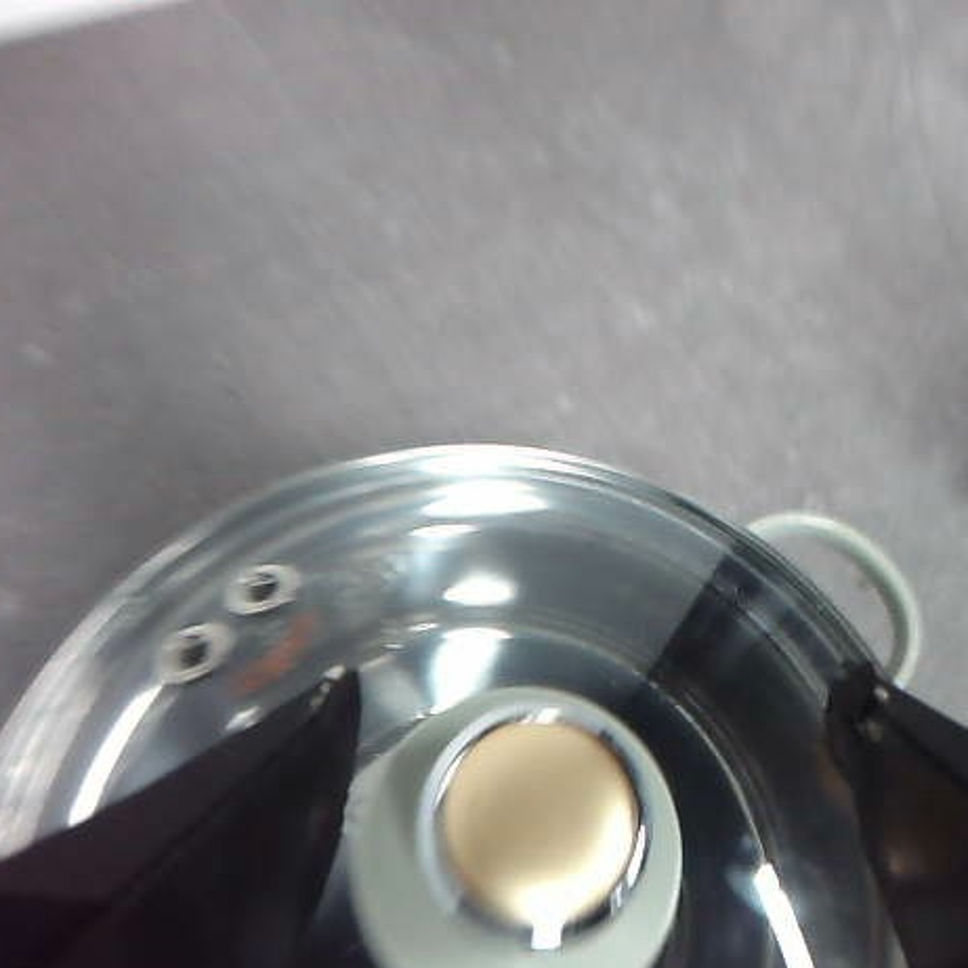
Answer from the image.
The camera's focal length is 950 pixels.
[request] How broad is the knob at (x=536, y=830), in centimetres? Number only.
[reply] 3.9
